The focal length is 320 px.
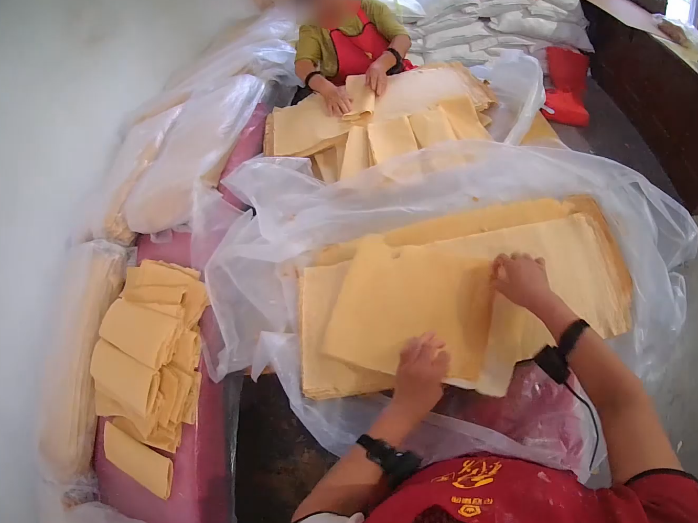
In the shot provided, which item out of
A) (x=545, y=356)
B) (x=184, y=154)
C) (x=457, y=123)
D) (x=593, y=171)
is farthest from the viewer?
(x=184, y=154)

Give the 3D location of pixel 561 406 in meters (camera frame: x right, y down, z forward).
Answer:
(0.396, 0.268, 0.457)

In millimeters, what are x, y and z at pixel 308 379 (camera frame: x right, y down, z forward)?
(-81, 232, 599)

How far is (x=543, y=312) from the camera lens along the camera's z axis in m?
0.429

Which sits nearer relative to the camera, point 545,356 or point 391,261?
point 545,356

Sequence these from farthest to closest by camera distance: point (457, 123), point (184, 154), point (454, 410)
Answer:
point (184, 154)
point (457, 123)
point (454, 410)

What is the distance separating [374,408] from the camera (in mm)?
564

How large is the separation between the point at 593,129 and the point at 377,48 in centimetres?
153.7

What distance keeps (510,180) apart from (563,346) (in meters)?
0.428

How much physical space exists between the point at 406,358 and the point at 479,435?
0.572ft

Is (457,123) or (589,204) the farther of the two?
(457,123)

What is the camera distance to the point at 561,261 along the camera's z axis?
55.9 centimetres

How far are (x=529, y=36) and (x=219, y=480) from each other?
2619 millimetres

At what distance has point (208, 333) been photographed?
0.678 meters

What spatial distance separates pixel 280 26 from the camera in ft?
4.523

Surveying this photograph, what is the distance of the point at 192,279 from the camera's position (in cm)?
72.6

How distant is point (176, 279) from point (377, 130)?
68.6 centimetres

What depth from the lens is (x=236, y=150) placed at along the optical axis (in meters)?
0.978

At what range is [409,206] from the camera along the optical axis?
716 mm

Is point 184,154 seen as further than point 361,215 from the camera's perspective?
Yes

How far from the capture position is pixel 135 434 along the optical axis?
1.753ft

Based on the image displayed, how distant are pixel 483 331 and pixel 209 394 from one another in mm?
594

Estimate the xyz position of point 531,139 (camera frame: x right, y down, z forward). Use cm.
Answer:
(53.1, -36.9, 79.0)
